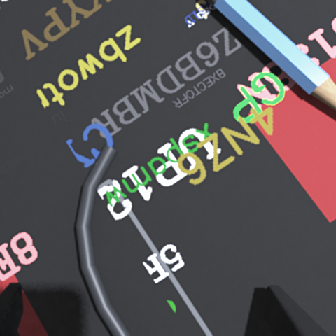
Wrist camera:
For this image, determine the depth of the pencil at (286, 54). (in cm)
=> 16.9
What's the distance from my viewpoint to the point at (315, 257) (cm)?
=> 16.9
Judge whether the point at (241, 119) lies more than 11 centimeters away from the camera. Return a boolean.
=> True
